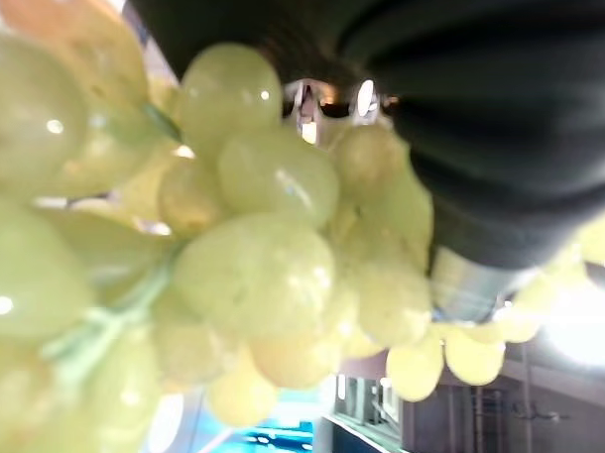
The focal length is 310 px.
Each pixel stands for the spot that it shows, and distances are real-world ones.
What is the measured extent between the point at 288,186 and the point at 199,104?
0.085 feet

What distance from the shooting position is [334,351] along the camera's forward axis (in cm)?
7.6

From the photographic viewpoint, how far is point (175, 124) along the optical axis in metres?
0.078

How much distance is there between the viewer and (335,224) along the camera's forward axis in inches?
3.70

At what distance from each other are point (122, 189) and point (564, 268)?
129 millimetres

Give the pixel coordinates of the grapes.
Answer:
[247,268]

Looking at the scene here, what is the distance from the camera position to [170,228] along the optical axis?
7.7 cm

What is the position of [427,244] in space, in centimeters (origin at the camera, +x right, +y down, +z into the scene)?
(3.2, 0.5, 8.0)

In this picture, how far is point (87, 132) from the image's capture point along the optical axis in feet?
0.208

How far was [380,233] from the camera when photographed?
0.091 metres

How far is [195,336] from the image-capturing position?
7.0cm

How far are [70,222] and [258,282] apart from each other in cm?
3.8

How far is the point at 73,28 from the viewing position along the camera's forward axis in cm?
6.5

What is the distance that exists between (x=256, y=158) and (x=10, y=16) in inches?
2.14

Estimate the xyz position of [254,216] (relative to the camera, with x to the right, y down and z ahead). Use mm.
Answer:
(-11, -2, 71)
